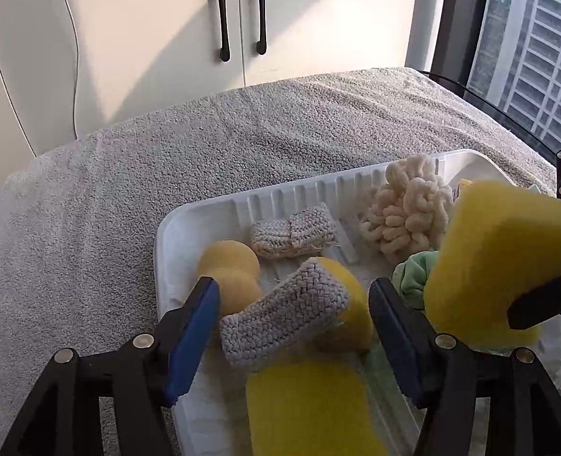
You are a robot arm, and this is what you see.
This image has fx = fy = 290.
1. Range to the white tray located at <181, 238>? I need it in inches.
6.6 in
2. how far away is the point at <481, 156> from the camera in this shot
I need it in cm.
21.0 cm
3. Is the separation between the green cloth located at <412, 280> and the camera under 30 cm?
yes
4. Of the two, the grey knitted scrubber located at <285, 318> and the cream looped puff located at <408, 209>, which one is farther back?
the cream looped puff
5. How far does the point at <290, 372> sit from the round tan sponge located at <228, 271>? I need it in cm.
5.6 cm
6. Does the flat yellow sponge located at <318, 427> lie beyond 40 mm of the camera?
yes
